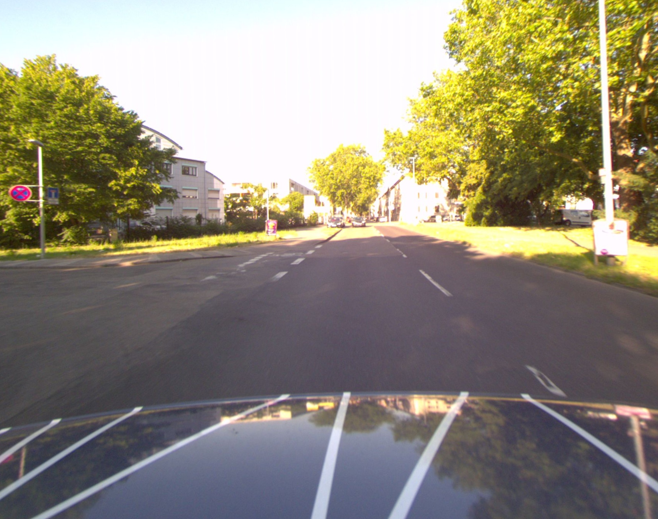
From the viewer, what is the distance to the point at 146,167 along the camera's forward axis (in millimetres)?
21822

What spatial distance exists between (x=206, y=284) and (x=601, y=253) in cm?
1001

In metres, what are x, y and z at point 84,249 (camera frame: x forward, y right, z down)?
(19.22, -12.84, -0.65)

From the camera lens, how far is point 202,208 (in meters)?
54.5

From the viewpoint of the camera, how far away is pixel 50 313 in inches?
279

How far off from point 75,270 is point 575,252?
681 inches

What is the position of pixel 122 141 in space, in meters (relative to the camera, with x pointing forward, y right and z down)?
(22.74, -13.42, -7.74)

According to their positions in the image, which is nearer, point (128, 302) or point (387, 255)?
point (128, 302)

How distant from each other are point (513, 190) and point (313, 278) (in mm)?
24228

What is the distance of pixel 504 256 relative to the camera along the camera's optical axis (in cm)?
1271

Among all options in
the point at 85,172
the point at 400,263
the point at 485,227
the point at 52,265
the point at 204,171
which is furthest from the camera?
the point at 204,171

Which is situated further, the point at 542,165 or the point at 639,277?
the point at 542,165

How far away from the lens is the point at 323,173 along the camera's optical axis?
67407mm

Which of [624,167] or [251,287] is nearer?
[251,287]

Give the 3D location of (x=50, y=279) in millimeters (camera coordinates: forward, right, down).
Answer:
(10962, -8224, 549)

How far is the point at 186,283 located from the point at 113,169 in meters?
15.9

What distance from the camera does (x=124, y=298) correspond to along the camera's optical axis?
8051 millimetres

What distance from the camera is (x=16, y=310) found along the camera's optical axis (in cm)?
747

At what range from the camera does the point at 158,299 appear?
7.90 m

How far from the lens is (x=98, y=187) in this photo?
21.7 m

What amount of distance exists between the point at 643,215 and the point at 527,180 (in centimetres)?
1046

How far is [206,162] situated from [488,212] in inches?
1643

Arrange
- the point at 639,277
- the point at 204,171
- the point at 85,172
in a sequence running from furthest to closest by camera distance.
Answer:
the point at 204,171, the point at 85,172, the point at 639,277
